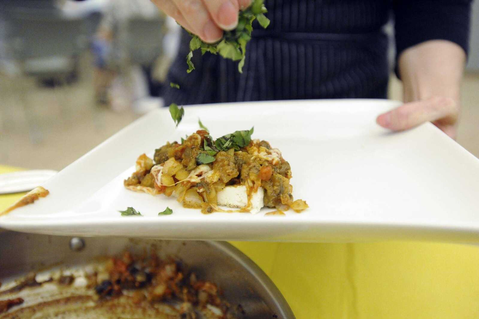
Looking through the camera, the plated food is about three hundred ninety millimetres away.
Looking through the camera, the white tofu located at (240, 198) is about three hundred eighty-one millimetres away.
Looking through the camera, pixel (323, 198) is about three hundred ninety-five millimetres away.
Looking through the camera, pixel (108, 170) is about four hundred twenty-two millimetres away.
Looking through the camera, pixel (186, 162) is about four hundred four millimetres away.
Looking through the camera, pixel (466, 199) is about three hundred fifty-four millimetres away.
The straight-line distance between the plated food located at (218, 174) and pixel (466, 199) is one hundred sixty-seven millimetres.
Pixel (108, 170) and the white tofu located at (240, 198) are one hundred twelve millimetres apart.
